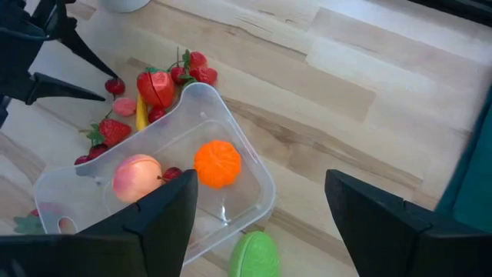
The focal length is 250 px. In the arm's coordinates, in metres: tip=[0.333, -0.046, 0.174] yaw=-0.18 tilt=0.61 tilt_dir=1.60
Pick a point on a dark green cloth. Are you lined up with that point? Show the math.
Dark green cloth: pixel (465, 203)
Going straight down, the gripper lands at: (276, 192)
Error right in the image ≈ 0.194 m
Error up in the image ≈ -0.012 m
Image right, in the arm's axes = (cos(yaw), sin(yaw)) = (cos(-0.18), sin(-0.18)) = (0.984, -0.179)
Image up, in the arm's axes = (-sin(yaw), cos(yaw)) = (0.179, 0.984)
Move = error right · image right + error up · image up = 0.194 · (0.984, -0.179) + (-0.012) · (0.179, 0.984) = (0.189, -0.047) m
Target = tip + move = (0.333, -0.046) + (0.189, -0.047) = (0.522, -0.093) m
Distance to move = √(0.189² + (-0.047)²) = 0.195 m
Lined up (within 0.02 m)? 0.195 ≥ 0.02, so no
